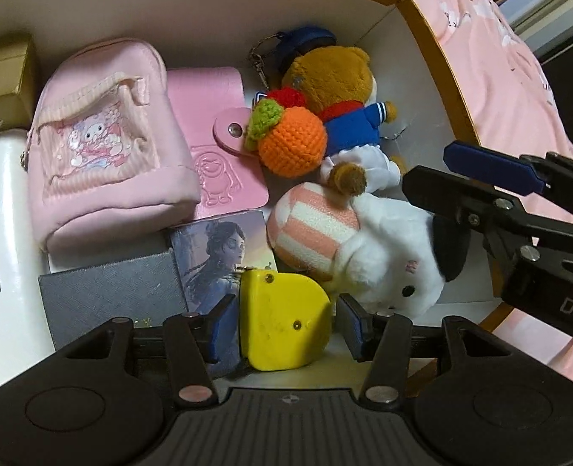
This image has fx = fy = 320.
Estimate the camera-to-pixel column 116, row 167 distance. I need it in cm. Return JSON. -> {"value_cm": 12.8}
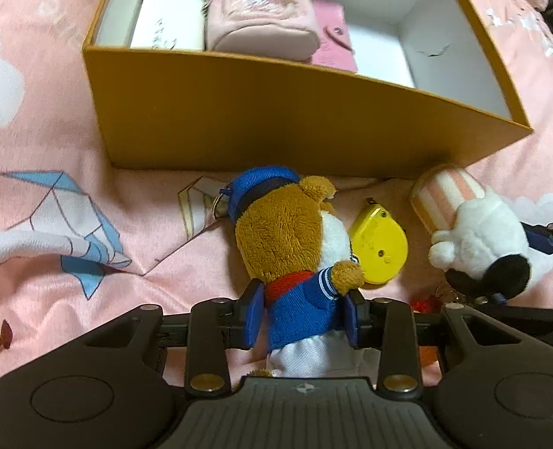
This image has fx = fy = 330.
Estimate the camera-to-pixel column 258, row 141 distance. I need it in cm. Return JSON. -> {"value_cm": 18.8}
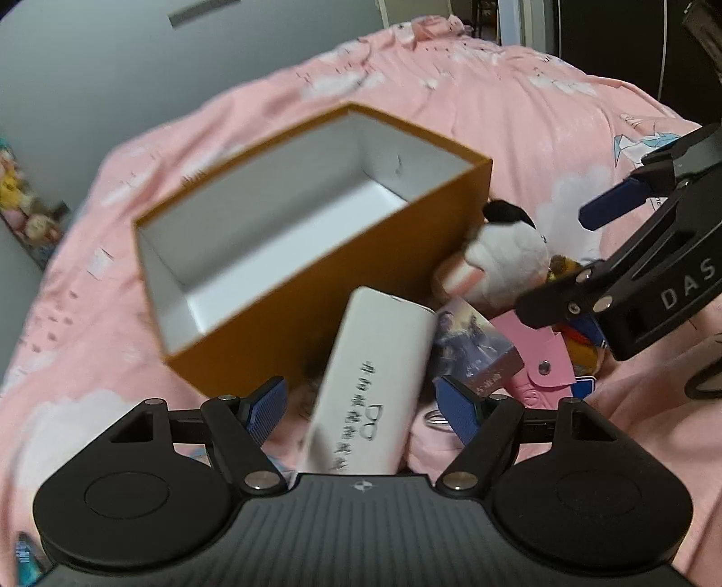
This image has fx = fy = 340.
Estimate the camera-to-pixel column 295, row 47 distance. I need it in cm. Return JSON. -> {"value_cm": 161.1}
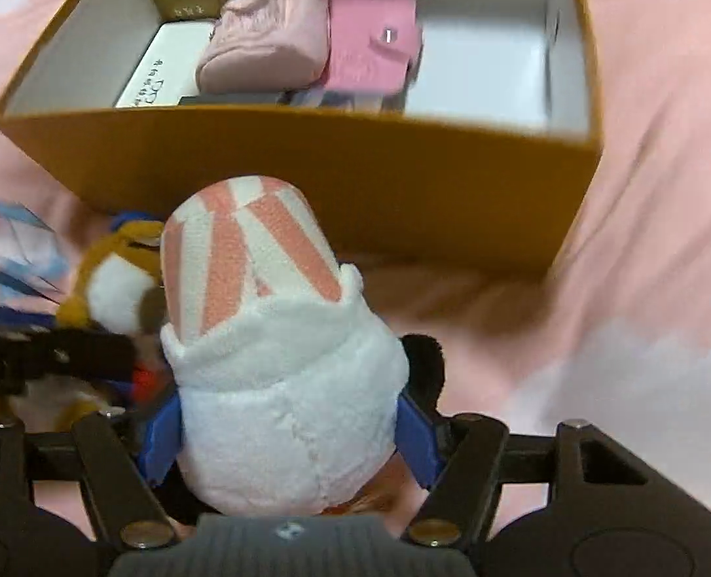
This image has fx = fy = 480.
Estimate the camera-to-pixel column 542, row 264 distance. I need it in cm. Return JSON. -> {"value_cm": 20.7}
